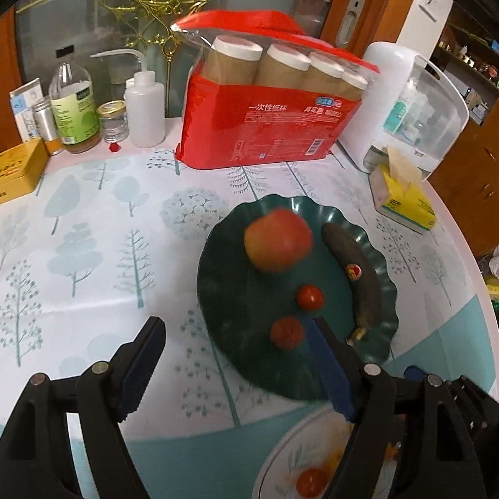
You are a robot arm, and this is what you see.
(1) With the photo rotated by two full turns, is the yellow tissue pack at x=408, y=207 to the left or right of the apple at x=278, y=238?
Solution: Right
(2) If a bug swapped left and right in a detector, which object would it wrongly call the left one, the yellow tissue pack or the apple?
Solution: The yellow tissue pack
